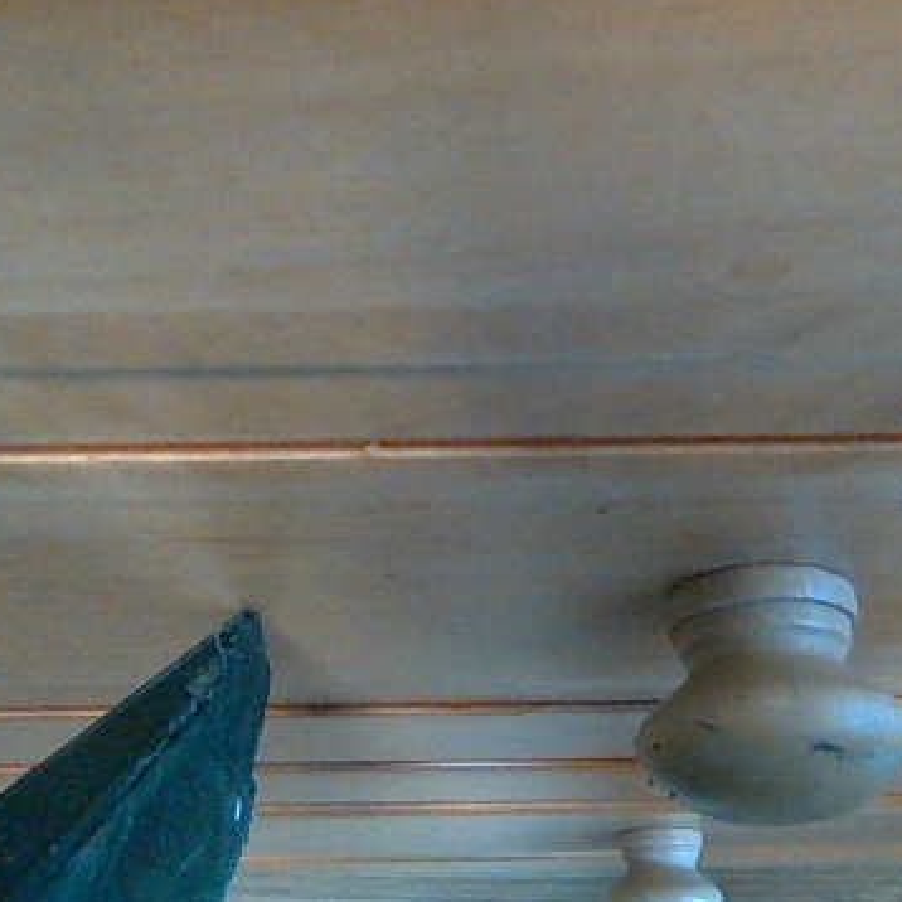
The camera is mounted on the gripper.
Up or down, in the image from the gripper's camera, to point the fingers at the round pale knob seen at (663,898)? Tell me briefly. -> Down, in the image.
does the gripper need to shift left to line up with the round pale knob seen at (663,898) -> No
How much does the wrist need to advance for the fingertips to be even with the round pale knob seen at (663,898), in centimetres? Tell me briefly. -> 5.6 cm or so.
